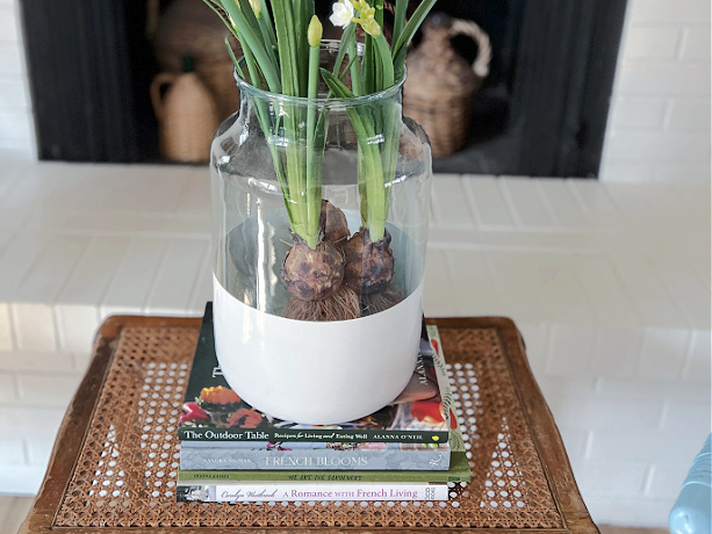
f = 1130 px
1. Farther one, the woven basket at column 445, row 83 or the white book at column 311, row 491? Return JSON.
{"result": "woven basket"}
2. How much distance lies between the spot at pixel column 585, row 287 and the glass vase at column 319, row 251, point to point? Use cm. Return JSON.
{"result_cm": 67.7}
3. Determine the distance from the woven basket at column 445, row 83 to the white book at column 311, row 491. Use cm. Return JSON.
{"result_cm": 100.7}
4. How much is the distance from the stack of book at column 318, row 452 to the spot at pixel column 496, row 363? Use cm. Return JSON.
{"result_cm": 28.1}
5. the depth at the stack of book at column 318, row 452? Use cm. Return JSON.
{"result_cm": 105.7}
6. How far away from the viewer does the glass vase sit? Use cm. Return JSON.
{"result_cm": 103.2}
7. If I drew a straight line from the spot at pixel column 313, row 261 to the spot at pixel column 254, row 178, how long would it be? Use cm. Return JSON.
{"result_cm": 9.5}
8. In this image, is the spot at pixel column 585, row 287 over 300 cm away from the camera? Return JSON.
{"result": false}
